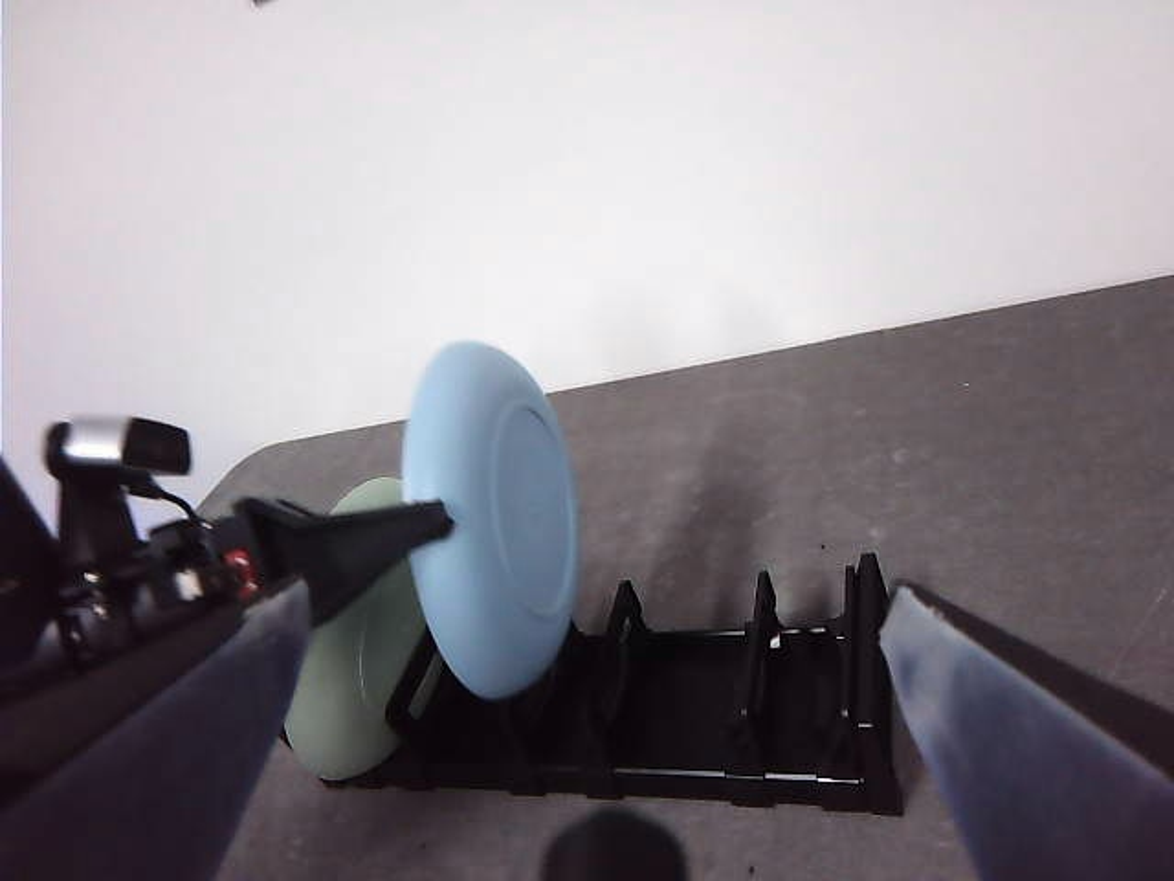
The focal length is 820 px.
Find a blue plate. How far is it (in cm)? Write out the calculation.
Position in the image: (483, 441)
Edge pixels: (476, 344), (507, 695)
Span in the image = √((507 - 476)² + (695 - 344)²) = 352 px
Physical span ≈ 18.5 cm
Depth = focal length × physical span / span in the image = 820 × 18.5 / 352 = 43.1 cm
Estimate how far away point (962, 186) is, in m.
0.723
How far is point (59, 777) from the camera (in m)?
0.075
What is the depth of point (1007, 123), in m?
0.684
